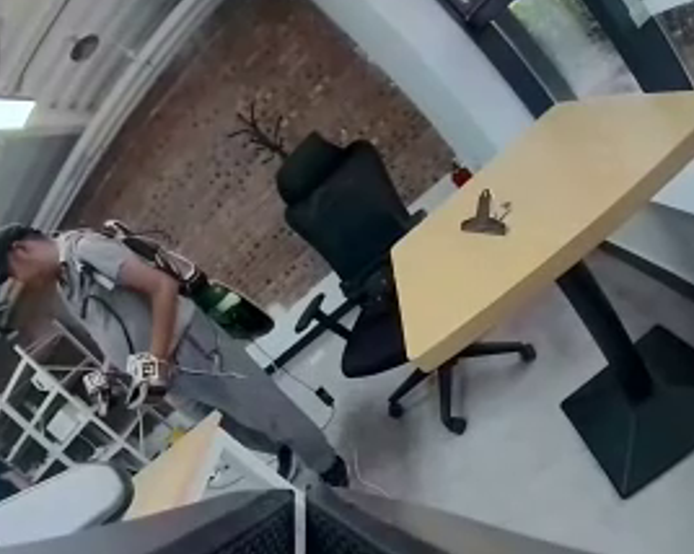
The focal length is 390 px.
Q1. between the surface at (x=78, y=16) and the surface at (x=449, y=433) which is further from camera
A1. The surface at (x=78, y=16).

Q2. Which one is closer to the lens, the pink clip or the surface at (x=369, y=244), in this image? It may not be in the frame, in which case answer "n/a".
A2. n/a

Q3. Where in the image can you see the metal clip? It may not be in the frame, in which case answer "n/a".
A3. (x=482, y=218)

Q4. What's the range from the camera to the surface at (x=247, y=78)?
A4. 293 cm.

